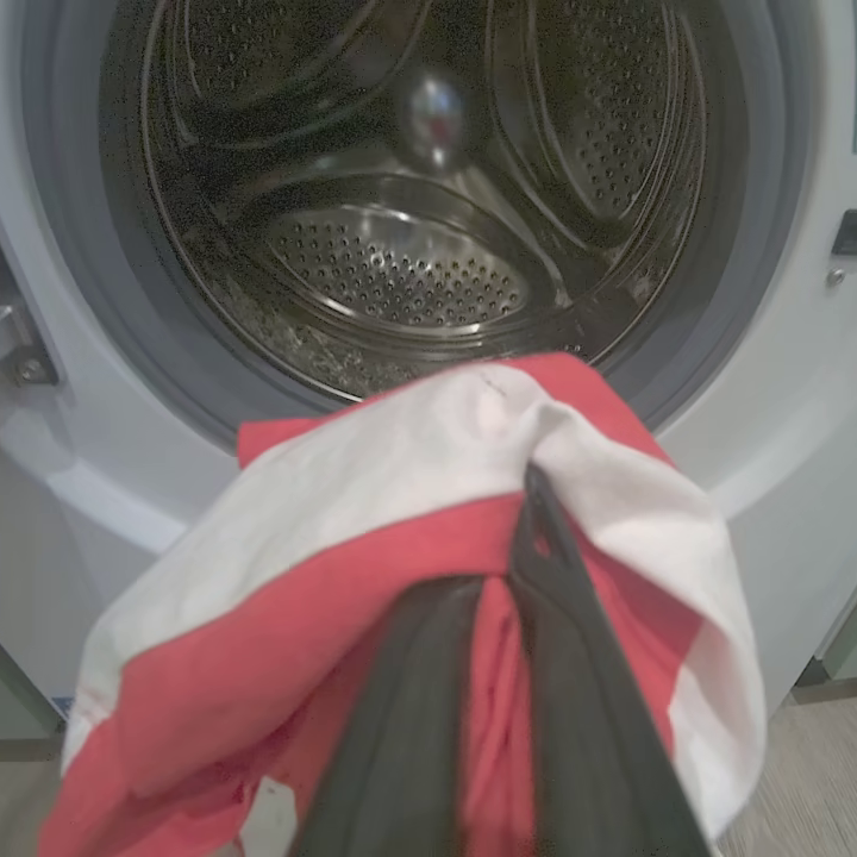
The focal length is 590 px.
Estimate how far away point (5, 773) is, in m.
0.525
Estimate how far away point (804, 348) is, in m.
0.323
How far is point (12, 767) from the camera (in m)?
0.529
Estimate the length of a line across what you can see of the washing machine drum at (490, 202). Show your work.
Real size ≈ 30.8 cm
Endpoints: (108, 191), (789, 212)
Apparent size = √((789 - 108)² + (212 - 191)²) = 681 px
